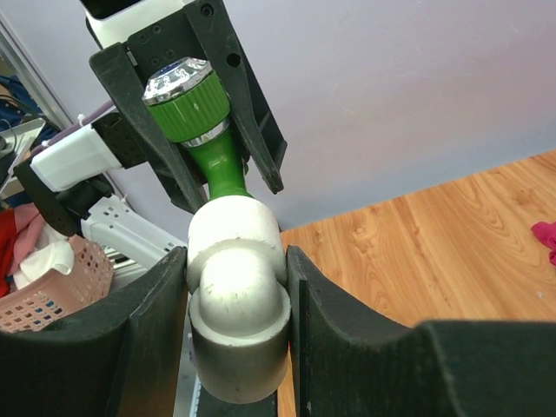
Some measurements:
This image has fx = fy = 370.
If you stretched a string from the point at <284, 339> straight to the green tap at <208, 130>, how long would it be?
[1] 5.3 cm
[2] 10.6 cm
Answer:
2
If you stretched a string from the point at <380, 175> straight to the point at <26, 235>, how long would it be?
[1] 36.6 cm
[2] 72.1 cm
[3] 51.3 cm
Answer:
2
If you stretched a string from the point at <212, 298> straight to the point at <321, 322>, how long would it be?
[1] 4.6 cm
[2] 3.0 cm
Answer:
1
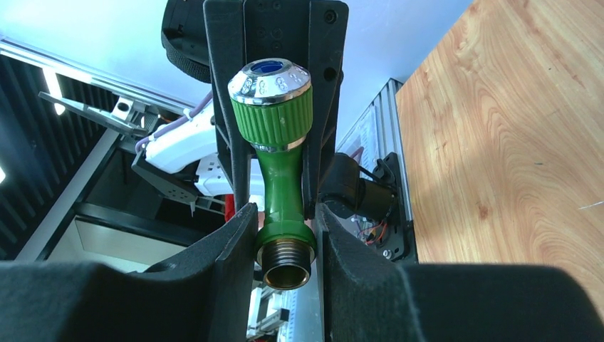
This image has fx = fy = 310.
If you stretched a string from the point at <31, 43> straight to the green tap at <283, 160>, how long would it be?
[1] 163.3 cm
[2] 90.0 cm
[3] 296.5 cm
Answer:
2
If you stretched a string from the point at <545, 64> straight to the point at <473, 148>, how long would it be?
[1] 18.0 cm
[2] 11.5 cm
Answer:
2
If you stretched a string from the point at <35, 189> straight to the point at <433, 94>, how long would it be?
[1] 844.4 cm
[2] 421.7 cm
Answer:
2
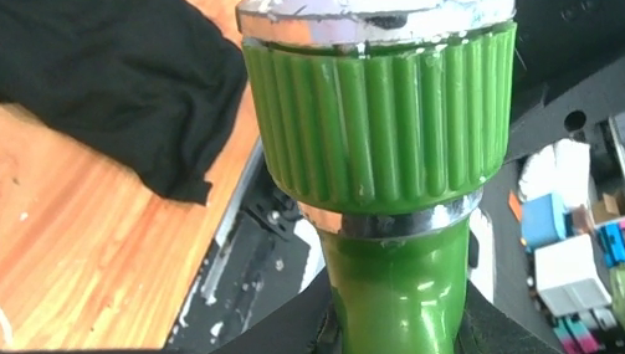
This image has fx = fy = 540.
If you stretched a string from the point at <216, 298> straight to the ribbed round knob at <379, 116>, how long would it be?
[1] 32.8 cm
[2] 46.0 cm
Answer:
2
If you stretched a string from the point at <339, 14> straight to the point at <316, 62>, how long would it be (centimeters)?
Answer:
0.7 cm
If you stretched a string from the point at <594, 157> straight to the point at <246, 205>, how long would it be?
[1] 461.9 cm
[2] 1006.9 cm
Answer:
1
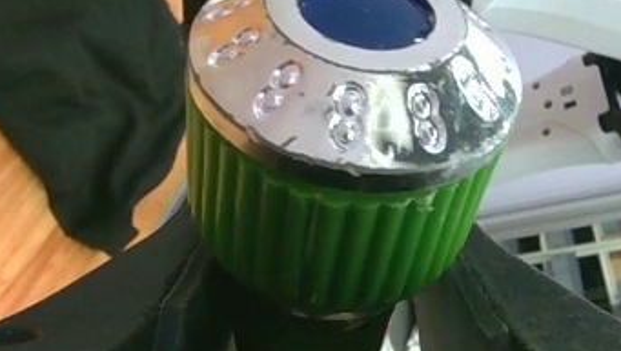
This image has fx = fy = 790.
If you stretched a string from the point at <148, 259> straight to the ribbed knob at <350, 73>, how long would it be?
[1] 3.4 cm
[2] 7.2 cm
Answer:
1
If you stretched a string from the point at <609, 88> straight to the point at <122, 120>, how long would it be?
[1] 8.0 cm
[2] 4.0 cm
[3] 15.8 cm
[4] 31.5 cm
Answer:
4
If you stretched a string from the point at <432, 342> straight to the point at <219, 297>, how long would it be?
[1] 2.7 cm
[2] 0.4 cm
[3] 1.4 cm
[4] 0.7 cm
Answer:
1
